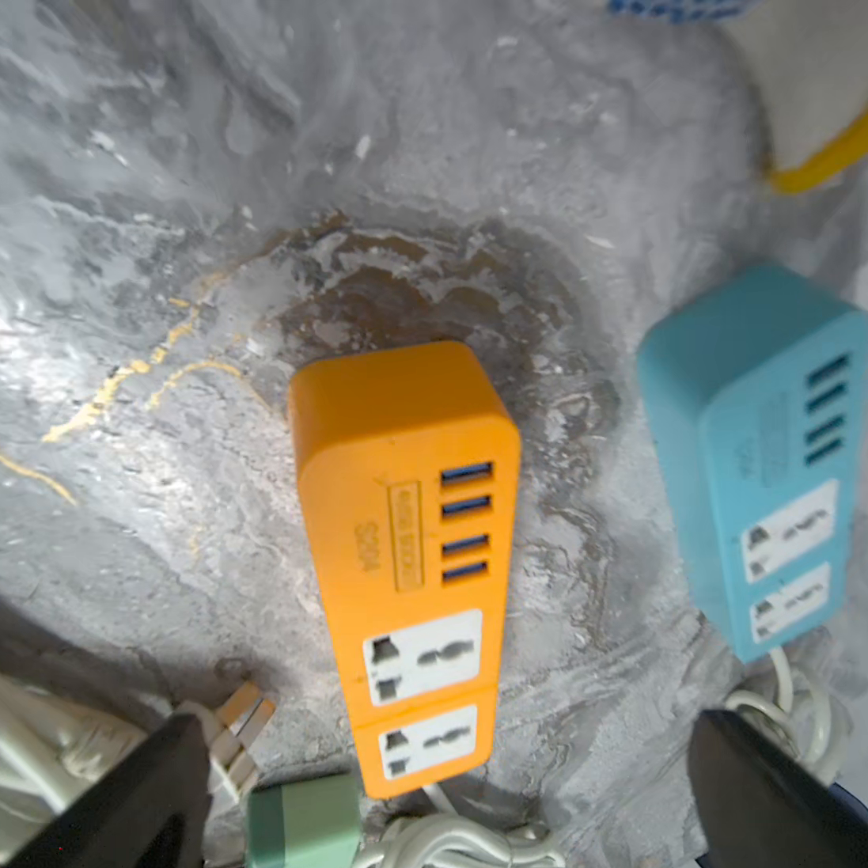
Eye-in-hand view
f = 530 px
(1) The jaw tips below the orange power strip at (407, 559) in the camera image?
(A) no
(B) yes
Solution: B
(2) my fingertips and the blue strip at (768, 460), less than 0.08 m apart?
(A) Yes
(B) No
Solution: B
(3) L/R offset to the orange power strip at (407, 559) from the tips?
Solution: Left by 1.2 cm.
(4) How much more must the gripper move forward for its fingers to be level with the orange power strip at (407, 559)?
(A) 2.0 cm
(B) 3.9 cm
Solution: B
